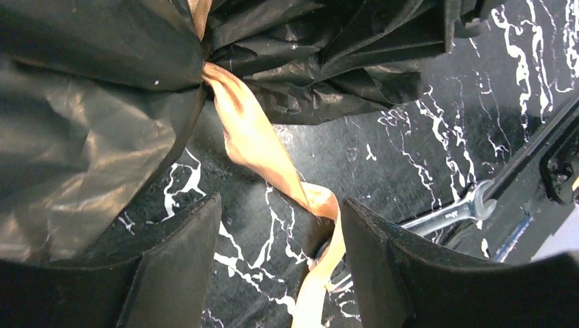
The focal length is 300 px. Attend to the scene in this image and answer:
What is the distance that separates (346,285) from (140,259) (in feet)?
0.690

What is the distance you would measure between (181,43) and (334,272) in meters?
0.203

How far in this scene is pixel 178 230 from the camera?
95 millimetres

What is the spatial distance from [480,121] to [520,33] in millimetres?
108

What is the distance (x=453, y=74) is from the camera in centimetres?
27.3

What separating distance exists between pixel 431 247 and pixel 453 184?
0.247 meters

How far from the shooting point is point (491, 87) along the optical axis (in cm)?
30.1

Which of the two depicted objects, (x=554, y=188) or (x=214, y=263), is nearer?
(x=214, y=263)

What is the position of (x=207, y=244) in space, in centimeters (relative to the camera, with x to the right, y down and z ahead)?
(-3.1, 3.2, 12.1)

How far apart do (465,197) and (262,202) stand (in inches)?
8.84

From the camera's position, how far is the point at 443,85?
10.60 inches

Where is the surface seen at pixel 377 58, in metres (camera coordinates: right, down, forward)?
(0.047, -0.055, 0.150)

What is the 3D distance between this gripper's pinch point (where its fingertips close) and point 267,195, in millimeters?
58

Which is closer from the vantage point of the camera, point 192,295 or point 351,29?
point 192,295

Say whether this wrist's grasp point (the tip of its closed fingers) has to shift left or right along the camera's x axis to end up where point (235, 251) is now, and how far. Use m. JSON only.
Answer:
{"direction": "left", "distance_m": 0.031}

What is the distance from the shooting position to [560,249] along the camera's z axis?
41.5 cm

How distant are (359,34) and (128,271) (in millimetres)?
127

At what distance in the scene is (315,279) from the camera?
23.0 cm

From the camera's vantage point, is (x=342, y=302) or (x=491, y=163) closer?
(x=342, y=302)

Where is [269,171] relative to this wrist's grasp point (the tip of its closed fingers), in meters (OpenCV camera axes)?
(-0.006, -0.015, 0.008)

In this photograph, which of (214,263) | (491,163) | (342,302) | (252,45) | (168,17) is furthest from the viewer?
(491,163)

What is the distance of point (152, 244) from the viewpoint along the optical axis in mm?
83

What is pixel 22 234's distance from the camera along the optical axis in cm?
9.0

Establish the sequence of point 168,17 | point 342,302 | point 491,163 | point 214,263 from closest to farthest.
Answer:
point 168,17
point 214,263
point 342,302
point 491,163

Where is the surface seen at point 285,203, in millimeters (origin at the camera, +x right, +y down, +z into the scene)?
(1, 27, 214)

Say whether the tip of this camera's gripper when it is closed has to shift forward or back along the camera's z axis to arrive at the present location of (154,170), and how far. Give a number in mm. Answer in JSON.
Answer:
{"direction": "back", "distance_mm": 40}

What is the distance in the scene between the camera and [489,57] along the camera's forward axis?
0.961ft
